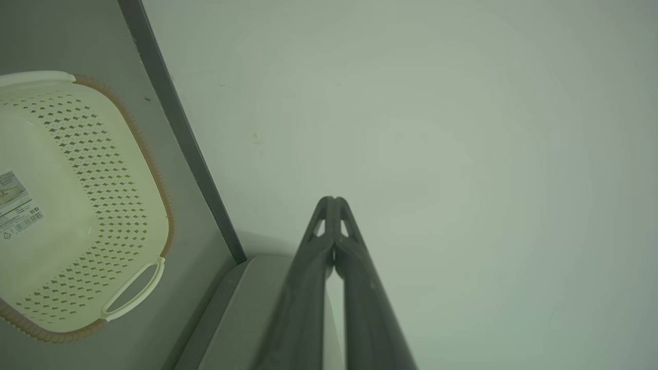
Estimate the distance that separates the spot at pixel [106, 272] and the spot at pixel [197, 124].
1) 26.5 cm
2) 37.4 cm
2
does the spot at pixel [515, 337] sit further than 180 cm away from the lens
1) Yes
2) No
2
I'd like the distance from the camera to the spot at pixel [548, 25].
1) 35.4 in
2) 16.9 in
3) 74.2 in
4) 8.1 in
2
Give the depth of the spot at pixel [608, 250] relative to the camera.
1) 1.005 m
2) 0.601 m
2
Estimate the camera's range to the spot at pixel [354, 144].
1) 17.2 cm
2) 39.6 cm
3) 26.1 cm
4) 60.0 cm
4
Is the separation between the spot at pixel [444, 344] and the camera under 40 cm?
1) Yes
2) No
2
